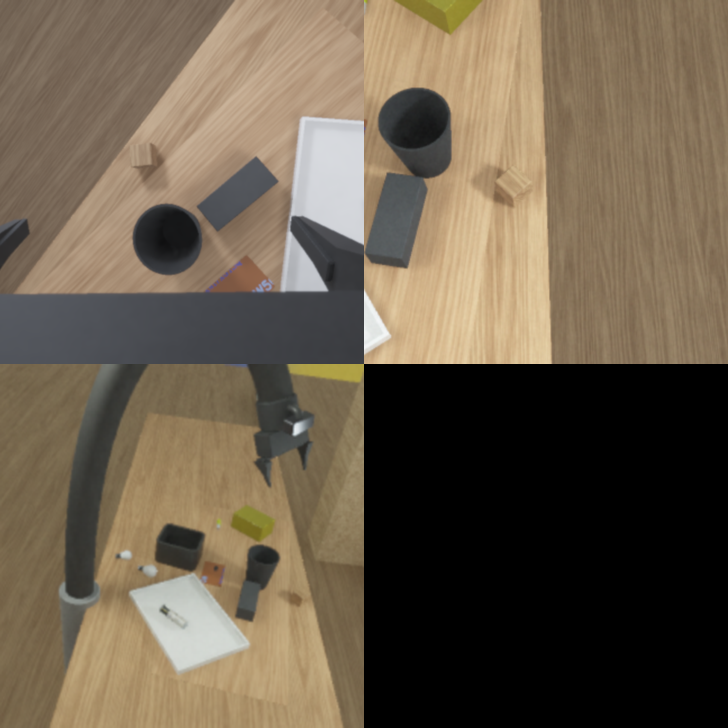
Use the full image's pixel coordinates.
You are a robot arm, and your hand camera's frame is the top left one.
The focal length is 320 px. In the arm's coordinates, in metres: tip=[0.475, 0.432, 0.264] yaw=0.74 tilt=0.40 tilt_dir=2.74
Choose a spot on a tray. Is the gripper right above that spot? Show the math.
Tray: at (350, 187)
Where the gripper would land: (214, 200)
Offset right in the picture ≈ 0.166 m
Offset up in the picture ≈ 0.014 m
Picture right, in the arm's axes = (cos(yaw), sin(yaw)) = (cos(0.74), sin(0.74)) = (0.738, 0.674)
Picture up, in the arm's axes = (-sin(yaw), cos(yaw)) = (-0.674, 0.738)
Move = offset right · picture right + offset up · picture up = 0.166 · (0.738, 0.674) + 0.014 · (-0.674, 0.738) = (0.113, 0.122) m
New position = tip + move = (0.475, 0.432) + (0.113, 0.122) = (0.588, 0.554) m
Length of the move = √(0.113² + 0.122²) = 0.166 m
Lined up (within 0.02 m)? 0.166 ≥ 0.02, so no
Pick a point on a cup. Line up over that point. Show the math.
Cup: at (167, 239)
Where the gripper would land: (214, 200)
Offset right in the picture ≈ -0.068 m
Offset up in the picture ≈ -0.054 m
Picture right, in the arm's axes = (cos(yaw), sin(yaw)) = (cos(0.74), sin(0.74)) = (0.738, 0.674)
Picture up, in the arm's axes = (-sin(yaw), cos(yaw)) = (-0.674, 0.738)
Move = offset right · picture right + offset up · picture up = -0.068 · (0.738, 0.674) + (-0.054) · (-0.674, 0.738) = (-0.014, -0.086) m
New position = tip + move = (0.475, 0.432) + (-0.014, -0.086) = (0.461, 0.346) m
Length of the move = √((-0.014)² + (-0.086)²) = 0.087 m
Lined up already (within 0.02 m)? 0.087 ≥ 0.02, so no
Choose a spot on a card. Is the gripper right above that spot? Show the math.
Card: at (243, 279)
Where the gripper would land: (214, 200)
Offset right in the picture ≈ 0.032 m
Offset up in the picture ≈ -0.105 m
Picture right, in the arm's axes = (cos(yaw), sin(yaw)) = (cos(0.74), sin(0.74)) = (0.738, 0.674)
Picture up, in the arm's axes = (-sin(yaw), cos(yaw)) = (-0.674, 0.738)
Move = offset right · picture right + offset up · picture up = 0.032 · (0.738, 0.674) + (-0.105) · (-0.674, 0.738) = (0.094, -0.056) m
New position = tip + move = (0.475, 0.432) + (0.094, -0.056) = (0.569, 0.376) m
Length of the move = √(0.094² + (-0.056)²) = 0.109 m
Lined up (within 0.02 m)? 0.109 ≥ 0.02, so no
